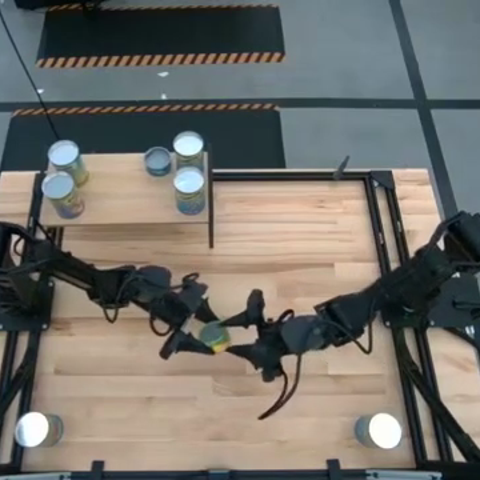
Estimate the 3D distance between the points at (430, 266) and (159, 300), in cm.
49.5
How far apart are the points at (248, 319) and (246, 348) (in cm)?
8.9
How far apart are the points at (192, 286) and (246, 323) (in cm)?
12.7
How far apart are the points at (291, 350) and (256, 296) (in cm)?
11.9
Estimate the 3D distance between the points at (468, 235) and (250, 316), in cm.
38.9
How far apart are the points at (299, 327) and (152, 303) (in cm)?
30.3
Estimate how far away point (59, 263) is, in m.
0.731
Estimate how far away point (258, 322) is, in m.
0.809
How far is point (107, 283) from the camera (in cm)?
82.8
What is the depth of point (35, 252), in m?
0.705
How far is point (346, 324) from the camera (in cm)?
75.7
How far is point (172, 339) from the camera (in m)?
0.813
